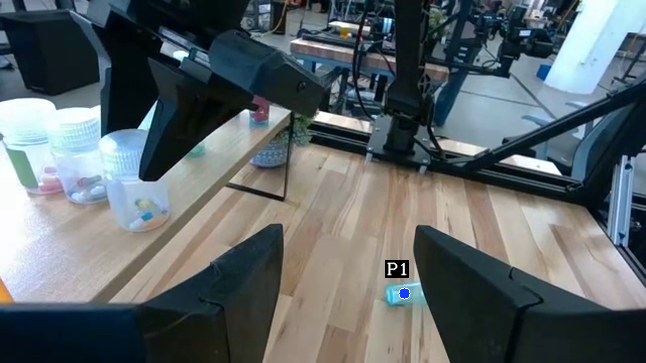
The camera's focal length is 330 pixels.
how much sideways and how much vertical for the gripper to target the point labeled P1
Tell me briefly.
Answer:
Jog 0.078 m to the right and 0.187 m down.
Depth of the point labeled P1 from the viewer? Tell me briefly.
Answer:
Approximately 0.369 m.
